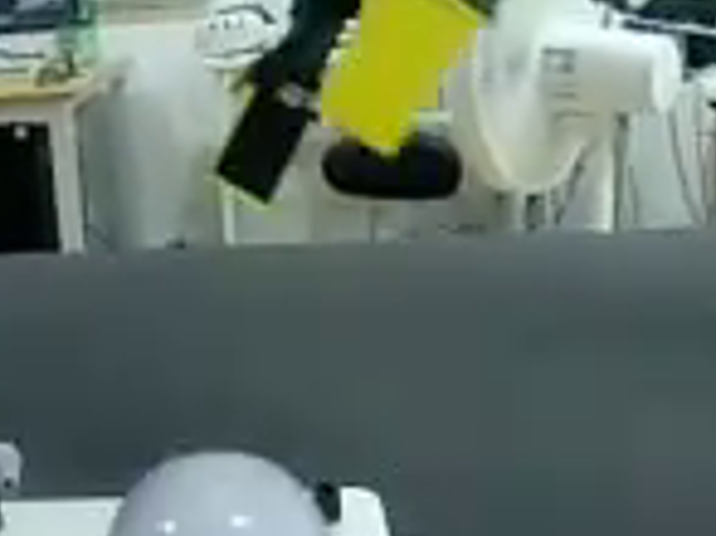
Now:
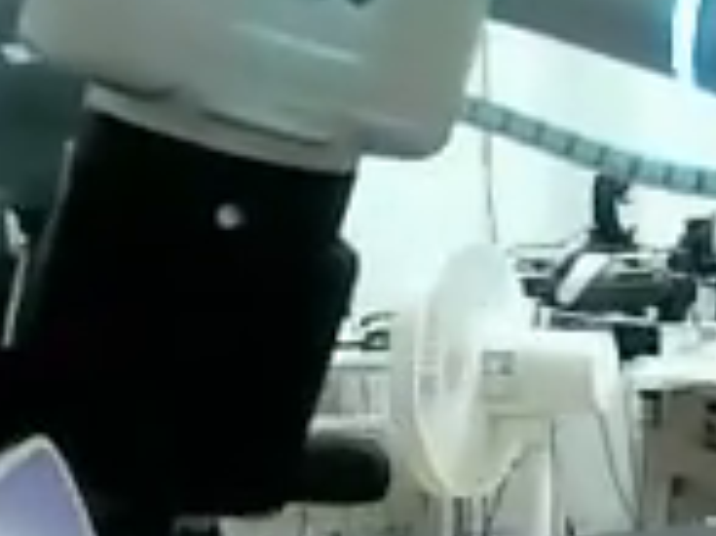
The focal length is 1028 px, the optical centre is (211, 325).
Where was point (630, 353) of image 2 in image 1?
[700, 62]
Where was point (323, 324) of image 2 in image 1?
moved
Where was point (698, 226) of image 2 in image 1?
out of view
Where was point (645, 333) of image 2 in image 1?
out of view
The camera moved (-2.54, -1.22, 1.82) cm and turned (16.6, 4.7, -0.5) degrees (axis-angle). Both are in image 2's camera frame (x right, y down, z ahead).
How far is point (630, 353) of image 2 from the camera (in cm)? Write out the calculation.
In image 1: (700, 62)
Lens distortion: too large to triangulate
Estimated depth ≈ 174.1 cm
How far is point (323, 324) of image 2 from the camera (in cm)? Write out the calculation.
In image 1: it moved, so can't triangulate
Estimated depth ≈ 21.4 cm
